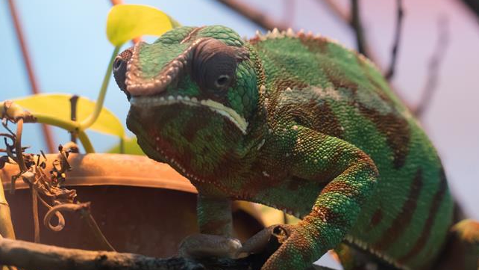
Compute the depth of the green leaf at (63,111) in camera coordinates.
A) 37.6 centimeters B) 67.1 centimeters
A
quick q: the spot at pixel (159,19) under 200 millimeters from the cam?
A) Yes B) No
B
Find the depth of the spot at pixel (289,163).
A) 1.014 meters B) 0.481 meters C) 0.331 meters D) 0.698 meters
C
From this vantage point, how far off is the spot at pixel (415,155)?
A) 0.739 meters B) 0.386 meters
B
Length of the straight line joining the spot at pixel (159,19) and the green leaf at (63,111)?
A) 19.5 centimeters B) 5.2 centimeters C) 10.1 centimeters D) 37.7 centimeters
B
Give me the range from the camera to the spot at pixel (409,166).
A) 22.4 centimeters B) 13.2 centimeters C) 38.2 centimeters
C
